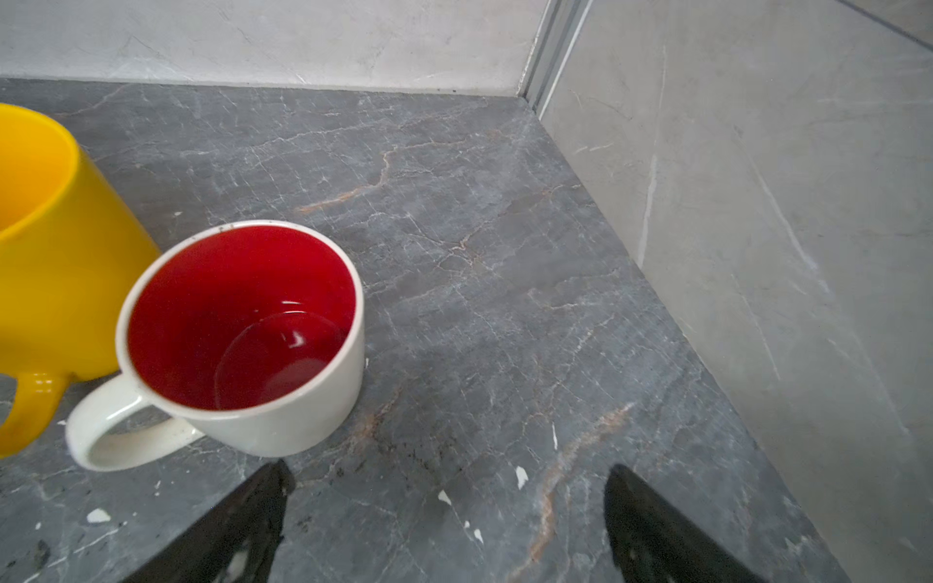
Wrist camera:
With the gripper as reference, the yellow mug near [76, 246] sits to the left.
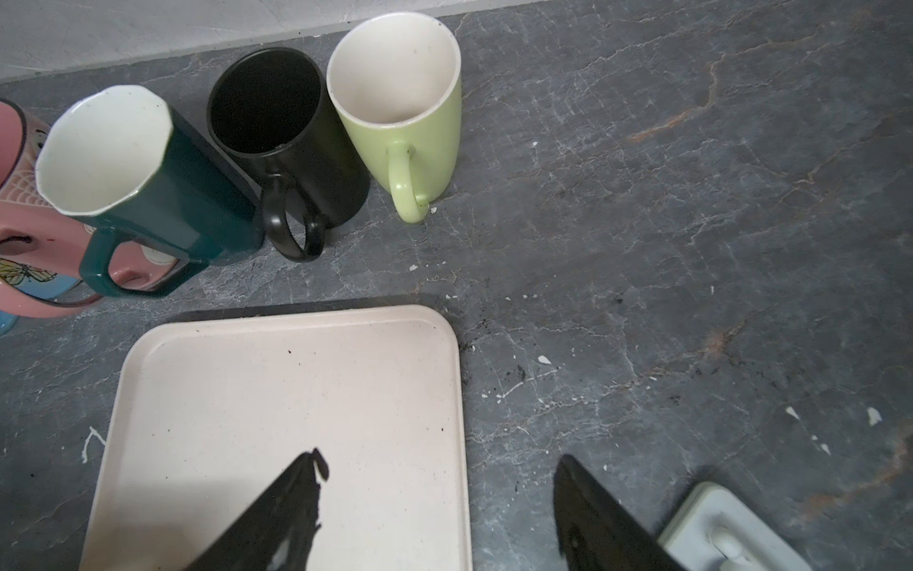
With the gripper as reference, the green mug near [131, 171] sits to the left.
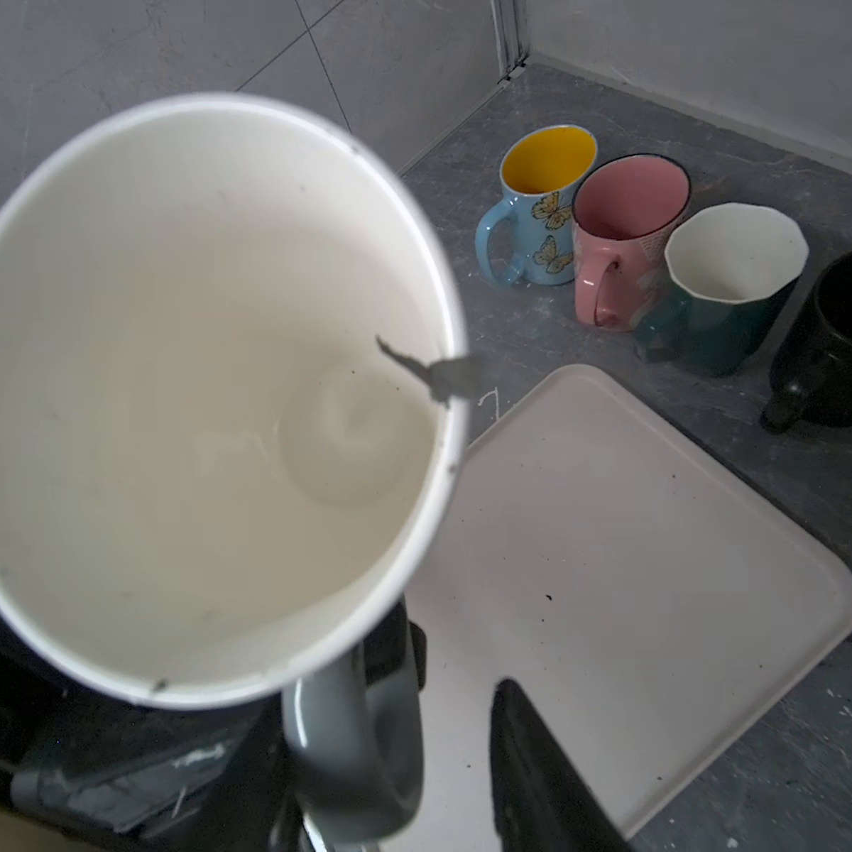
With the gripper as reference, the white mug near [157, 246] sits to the left.
